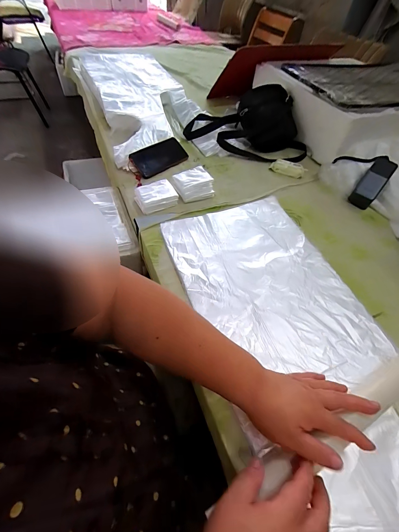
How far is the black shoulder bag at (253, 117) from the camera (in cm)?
78.8
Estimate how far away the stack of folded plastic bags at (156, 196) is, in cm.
62.9
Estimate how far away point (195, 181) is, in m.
0.622
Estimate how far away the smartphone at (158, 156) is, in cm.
73.6
